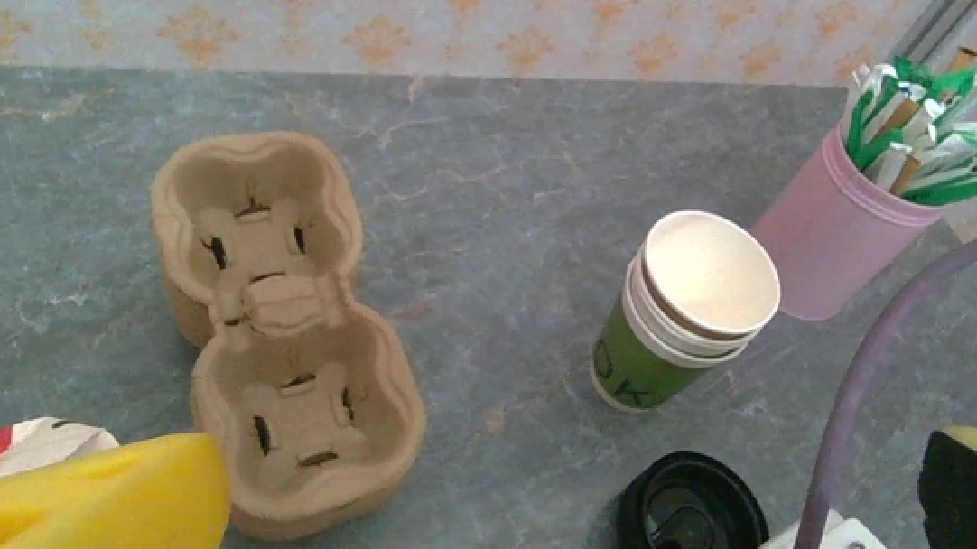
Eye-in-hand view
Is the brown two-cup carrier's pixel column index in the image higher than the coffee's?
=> no
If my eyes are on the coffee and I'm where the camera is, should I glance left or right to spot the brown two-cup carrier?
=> left
